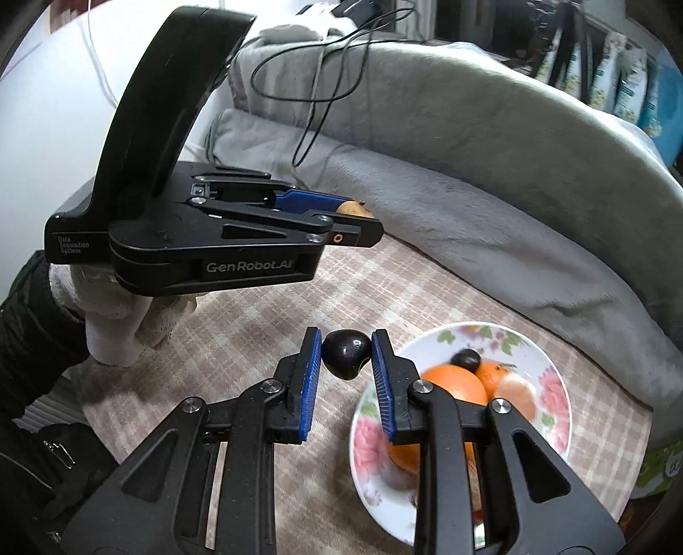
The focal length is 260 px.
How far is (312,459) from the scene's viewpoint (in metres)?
0.155

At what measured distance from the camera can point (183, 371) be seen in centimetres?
19.4

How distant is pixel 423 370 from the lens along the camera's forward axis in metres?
0.179

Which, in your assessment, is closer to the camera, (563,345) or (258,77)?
(563,345)

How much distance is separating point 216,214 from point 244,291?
164 millimetres

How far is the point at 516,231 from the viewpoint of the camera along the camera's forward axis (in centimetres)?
20.9

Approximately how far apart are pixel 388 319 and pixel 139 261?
0.660 ft

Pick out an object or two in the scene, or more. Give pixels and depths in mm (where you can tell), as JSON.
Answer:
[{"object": "small dark glossy fruit", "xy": [345, 353], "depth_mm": 116}, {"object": "brown fruit", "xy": [352, 209]}, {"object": "flowered plate", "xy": [550, 368], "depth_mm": 154}]

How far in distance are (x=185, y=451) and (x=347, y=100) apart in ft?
1.102

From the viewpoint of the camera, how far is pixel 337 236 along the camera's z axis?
139 mm

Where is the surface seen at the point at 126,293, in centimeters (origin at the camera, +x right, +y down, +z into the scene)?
(-10.8, 1.2, 9.8)

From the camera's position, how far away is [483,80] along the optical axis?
6.31 inches

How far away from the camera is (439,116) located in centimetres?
21.5

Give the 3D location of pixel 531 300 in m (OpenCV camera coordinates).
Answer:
(0.183, 0.030, 0.207)

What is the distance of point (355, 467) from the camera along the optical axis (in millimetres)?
128

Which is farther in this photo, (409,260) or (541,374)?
(409,260)

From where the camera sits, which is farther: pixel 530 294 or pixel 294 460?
pixel 530 294

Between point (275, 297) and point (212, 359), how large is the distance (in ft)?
0.280
